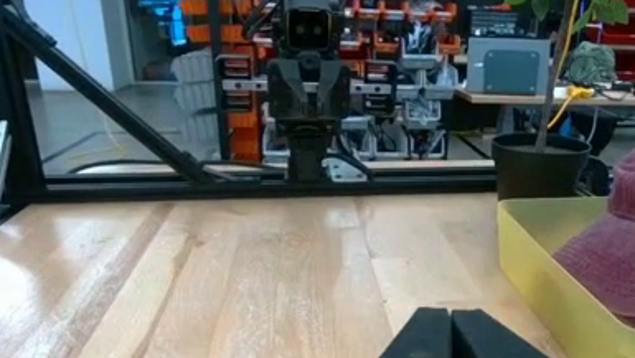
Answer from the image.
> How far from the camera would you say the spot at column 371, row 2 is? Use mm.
2350 mm
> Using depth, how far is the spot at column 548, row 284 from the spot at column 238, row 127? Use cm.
263.0 cm
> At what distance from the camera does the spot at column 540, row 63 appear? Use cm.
228.9 cm
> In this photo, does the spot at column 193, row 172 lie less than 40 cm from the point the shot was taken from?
no
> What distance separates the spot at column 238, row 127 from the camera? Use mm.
2937 mm
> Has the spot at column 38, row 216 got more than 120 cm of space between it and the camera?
no
